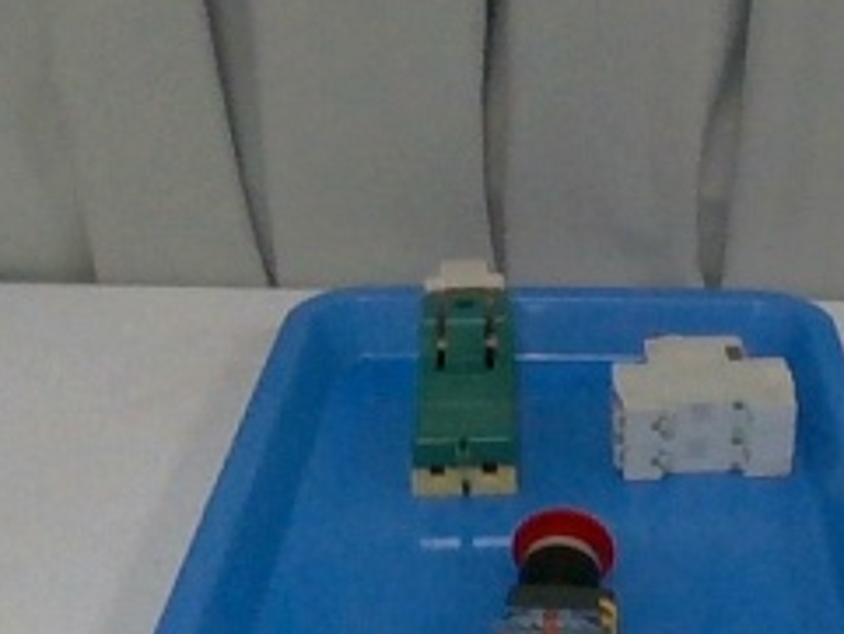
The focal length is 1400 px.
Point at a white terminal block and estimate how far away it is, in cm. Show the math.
Position in the image: (695, 404)
Edges: (614, 408), (796, 408)
Size in pixels = 796 - 614 = 182 px
Real size ~ 7.8 cm
Depth = focal length * real size / size in pixels = 1400 * 7.8 / 182 = 60.0 cm
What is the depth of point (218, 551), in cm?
49.6
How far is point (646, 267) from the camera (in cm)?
70.2
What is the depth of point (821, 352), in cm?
64.6
